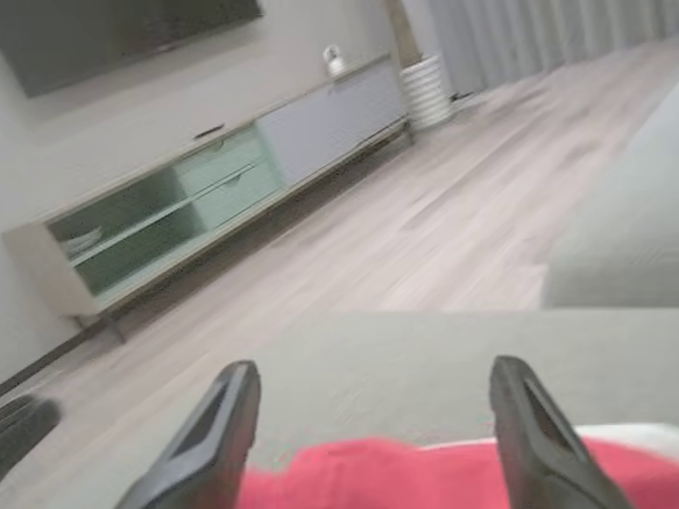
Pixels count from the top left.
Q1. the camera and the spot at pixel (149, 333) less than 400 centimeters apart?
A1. yes

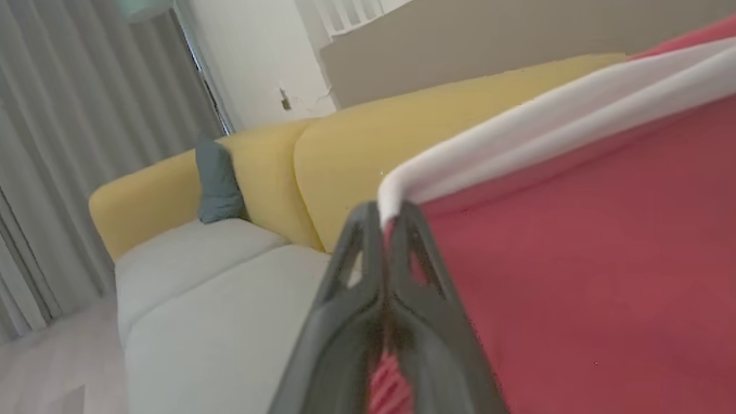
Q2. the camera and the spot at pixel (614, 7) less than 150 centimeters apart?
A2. yes

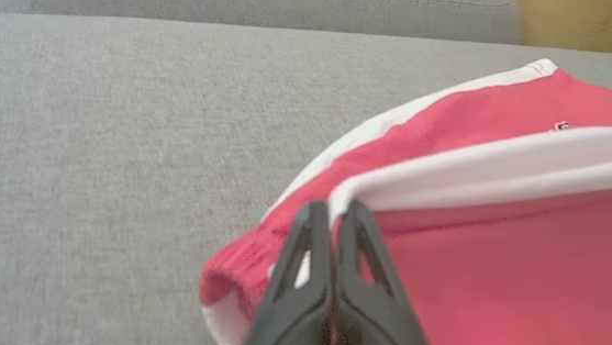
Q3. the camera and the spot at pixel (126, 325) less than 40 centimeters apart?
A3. yes

